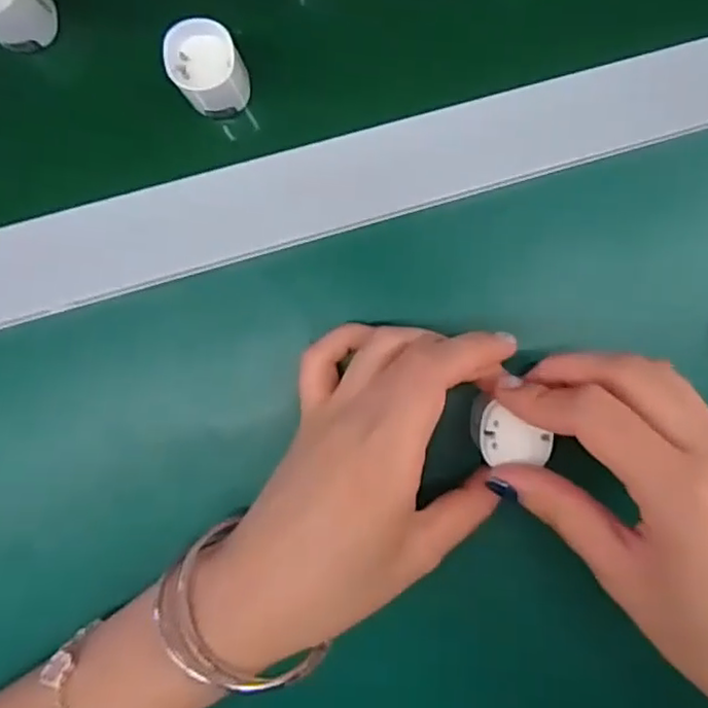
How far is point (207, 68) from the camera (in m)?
0.275
